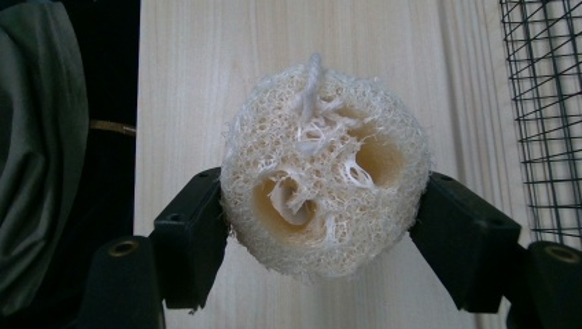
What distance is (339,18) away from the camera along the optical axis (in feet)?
0.670

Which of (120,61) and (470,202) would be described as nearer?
(470,202)

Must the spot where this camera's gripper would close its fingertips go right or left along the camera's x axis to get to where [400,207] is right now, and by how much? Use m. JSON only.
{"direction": "right", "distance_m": 0.018}

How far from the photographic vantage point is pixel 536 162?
180 millimetres

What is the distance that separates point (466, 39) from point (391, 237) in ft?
0.599

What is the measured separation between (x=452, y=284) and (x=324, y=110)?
5.4 cm

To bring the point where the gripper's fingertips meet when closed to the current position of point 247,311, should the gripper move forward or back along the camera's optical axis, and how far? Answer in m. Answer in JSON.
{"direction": "forward", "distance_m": 0.069}

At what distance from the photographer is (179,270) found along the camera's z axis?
6.8cm

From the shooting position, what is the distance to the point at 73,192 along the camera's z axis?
0.285 m

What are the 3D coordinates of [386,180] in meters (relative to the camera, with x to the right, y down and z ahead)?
(0.023, 0.004, 0.072)

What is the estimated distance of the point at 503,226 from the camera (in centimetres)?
6.3

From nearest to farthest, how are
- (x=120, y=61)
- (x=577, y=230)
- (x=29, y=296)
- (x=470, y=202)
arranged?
1. (x=470, y=202)
2. (x=577, y=230)
3. (x=29, y=296)
4. (x=120, y=61)

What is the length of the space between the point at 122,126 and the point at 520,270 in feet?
1.165

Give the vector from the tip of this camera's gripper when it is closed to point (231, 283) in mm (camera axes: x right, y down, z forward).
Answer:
(-46, 67, 72)

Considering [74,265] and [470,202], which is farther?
[74,265]

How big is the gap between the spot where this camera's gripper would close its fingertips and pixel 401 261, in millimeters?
102

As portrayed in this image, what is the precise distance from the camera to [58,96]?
0.284 meters

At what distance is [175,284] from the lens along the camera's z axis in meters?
0.069

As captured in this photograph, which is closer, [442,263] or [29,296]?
[442,263]

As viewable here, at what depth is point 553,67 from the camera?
18.8cm

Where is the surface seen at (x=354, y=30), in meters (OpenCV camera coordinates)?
(0.044, -0.091, 0.202)

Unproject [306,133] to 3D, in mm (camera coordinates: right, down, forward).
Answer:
(4, -7, 69)

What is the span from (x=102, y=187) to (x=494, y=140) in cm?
33.7

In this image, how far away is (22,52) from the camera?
0.271 meters

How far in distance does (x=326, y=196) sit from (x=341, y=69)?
5.86 inches

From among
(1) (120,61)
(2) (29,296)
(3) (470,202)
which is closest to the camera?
(3) (470,202)

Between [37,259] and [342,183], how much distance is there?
0.314 m
